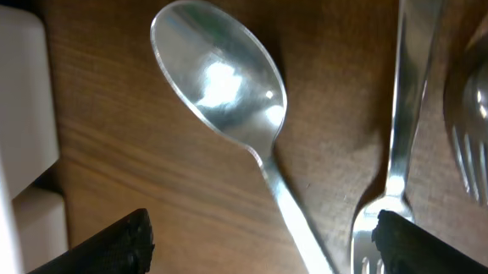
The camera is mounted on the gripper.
- You're looking through the wrist camera. How would you move to aim straight at the thin metal utensil at 484,79, in inches? A rough figure will do. Return JSON. Positive means right and up.
- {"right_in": 3, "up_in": 2}
- The thin metal utensil at 484,79 — depth, in inches? A rough figure will do. Return JSON.
- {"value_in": 4}
